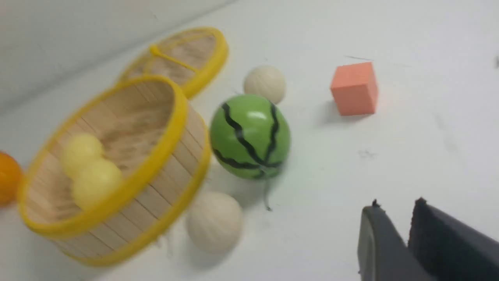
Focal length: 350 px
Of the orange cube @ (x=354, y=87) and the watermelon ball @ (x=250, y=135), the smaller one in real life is the orange cube.
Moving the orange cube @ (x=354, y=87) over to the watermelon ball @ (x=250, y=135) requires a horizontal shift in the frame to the left.
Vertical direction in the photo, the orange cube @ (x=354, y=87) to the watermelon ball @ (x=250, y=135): down.
